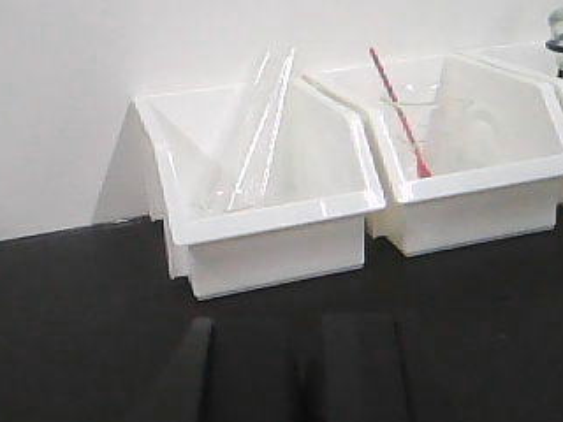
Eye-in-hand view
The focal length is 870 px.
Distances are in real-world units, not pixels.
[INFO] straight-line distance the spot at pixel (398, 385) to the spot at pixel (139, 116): 25 inches
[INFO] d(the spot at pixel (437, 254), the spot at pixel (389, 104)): 8 inches
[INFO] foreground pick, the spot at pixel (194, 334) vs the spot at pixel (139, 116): the spot at pixel (194, 334)
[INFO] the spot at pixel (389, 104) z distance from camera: 32 inches
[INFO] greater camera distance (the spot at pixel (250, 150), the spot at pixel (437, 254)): the spot at pixel (250, 150)
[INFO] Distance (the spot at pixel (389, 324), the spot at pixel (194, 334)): 1 inch
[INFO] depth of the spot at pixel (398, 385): 4 inches
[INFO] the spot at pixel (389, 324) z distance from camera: 4 inches
